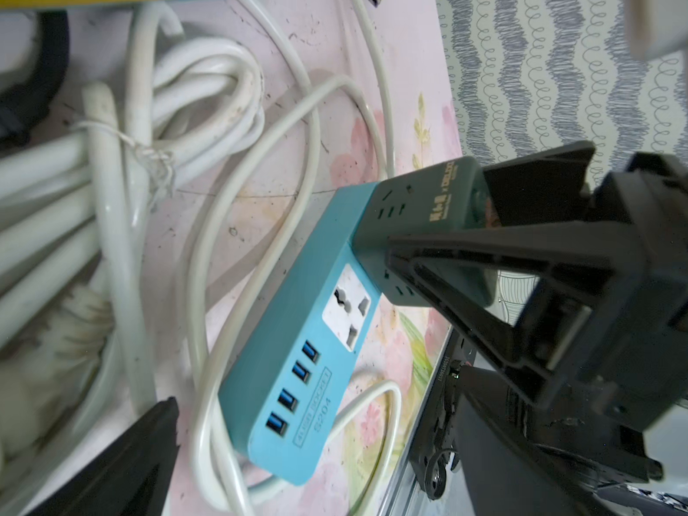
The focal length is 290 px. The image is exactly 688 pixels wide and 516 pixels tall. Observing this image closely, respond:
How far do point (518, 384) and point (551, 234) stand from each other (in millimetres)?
55

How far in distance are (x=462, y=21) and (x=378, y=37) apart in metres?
0.264

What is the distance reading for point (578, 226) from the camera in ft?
0.332

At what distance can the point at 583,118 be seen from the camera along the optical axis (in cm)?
42.3

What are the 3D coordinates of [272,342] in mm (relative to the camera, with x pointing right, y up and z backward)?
(-34, -37, -136)

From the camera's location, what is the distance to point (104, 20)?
0.094m

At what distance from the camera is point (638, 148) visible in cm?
41.3

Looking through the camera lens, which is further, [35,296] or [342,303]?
[342,303]

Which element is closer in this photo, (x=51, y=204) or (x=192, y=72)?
(x=51, y=204)

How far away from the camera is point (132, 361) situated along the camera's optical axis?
83mm

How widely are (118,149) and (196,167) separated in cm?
2.9

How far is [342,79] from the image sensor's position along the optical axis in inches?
7.85

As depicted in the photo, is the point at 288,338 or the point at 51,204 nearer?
the point at 51,204

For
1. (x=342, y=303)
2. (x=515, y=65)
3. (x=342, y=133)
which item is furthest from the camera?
(x=515, y=65)

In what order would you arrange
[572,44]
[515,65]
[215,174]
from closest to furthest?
[215,174]
[572,44]
[515,65]

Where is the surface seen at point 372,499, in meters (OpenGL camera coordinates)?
(0.020, -0.169, -0.225)

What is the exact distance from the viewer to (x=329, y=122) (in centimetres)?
19.8

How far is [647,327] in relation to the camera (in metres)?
0.091

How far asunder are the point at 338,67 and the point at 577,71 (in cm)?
37.3

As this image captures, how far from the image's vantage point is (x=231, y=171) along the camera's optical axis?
0.138 meters

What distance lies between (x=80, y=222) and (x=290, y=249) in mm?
104

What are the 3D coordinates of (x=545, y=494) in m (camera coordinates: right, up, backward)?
(0.042, -0.046, -0.066)

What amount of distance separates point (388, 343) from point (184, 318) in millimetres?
182
